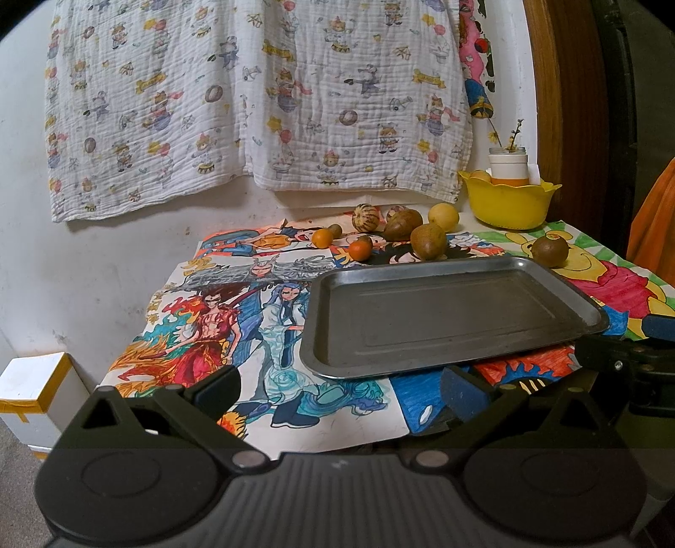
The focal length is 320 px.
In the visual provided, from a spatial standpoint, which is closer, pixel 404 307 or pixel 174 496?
pixel 174 496

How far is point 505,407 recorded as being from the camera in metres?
0.080

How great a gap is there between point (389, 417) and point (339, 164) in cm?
50.2

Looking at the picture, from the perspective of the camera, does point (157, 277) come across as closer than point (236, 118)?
No

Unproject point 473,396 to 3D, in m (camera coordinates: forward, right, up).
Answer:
(0.103, 0.049, -0.038)

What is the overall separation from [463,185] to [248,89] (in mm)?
494

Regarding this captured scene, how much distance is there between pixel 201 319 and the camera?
0.326 meters

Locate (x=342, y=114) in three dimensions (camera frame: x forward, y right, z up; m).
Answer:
(0.530, 0.003, 0.341)

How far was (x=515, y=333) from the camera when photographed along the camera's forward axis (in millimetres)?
264

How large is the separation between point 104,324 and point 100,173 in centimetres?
39.6

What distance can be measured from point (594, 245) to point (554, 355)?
0.389 meters

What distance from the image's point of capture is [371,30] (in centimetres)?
45.3

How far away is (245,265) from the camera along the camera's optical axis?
46.6 centimetres

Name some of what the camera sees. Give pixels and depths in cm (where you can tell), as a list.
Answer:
- yellow bowl (508, 204): 50.1 cm
- striped melon (364, 216): 55.6 cm
- white box (34, 392)
- yellow lemon (444, 216): 53.4 cm
- printed cloth (253, 106): 46.1 cm
- bare metal tray (456, 321): 29.9 cm

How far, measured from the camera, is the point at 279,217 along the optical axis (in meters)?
0.627

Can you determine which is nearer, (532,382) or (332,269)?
(532,382)

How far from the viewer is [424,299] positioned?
342 mm

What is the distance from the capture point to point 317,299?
0.333m
